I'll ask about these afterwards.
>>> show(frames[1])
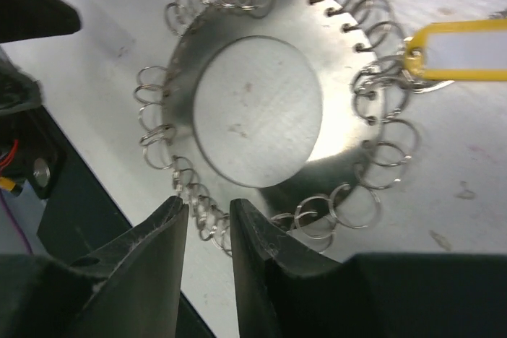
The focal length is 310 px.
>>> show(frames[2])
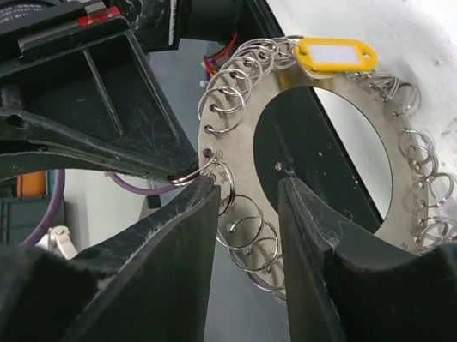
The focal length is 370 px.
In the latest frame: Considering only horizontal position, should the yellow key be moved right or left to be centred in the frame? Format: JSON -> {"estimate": "left"}
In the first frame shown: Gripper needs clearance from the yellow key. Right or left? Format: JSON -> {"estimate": "left"}
